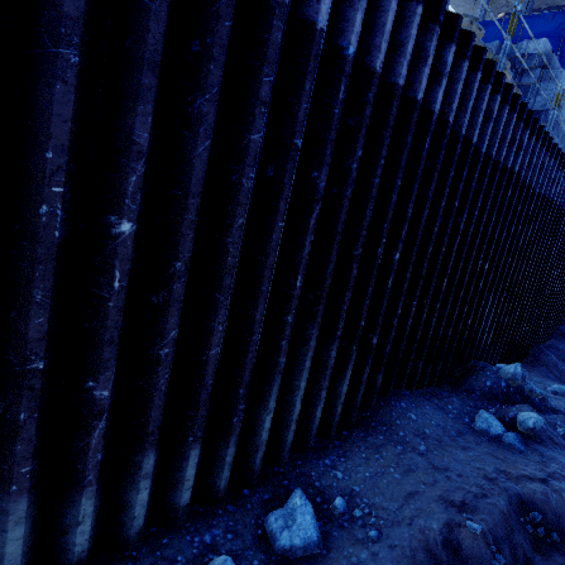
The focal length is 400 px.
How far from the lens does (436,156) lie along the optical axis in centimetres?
583

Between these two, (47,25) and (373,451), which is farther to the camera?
(373,451)

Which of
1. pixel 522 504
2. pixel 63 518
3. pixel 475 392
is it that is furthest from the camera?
pixel 475 392

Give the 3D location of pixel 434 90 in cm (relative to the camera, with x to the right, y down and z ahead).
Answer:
(205, -259, 532)

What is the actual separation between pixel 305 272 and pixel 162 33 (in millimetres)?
2579

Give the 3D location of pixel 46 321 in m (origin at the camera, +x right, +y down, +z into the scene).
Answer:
(-1.57, 0.26, 2.77)

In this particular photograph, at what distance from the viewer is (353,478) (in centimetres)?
531

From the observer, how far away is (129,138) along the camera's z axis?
2.80 meters

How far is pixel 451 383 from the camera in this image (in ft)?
29.0

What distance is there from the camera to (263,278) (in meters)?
4.07

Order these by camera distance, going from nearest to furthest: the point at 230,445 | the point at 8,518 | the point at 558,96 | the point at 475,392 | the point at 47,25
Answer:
the point at 47,25 < the point at 8,518 < the point at 230,445 < the point at 475,392 < the point at 558,96

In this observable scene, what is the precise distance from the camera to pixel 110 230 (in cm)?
292

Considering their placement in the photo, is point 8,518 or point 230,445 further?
point 230,445

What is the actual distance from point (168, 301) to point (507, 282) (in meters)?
9.52

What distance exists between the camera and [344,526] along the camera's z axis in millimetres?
4650

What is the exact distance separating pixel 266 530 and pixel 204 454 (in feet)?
3.52

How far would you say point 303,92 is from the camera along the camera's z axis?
12.2 feet

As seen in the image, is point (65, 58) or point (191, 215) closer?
point (65, 58)

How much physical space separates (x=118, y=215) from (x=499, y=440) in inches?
285

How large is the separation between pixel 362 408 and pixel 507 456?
2498 millimetres

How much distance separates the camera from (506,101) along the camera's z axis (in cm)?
698

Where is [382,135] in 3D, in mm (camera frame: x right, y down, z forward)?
(1206, -1763, 4781)

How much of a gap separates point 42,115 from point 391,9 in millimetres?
3655
